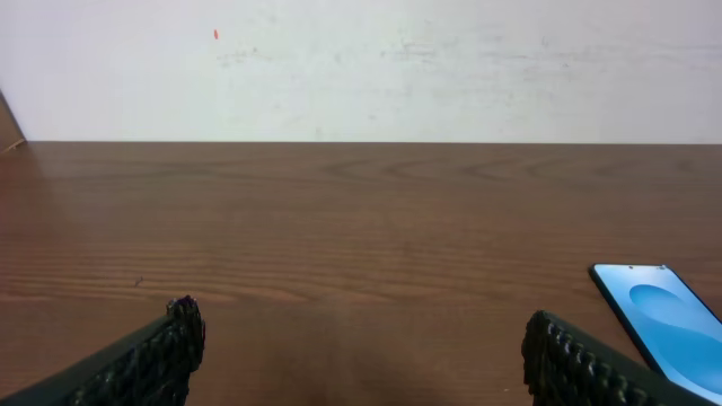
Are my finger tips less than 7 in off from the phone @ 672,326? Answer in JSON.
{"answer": false}
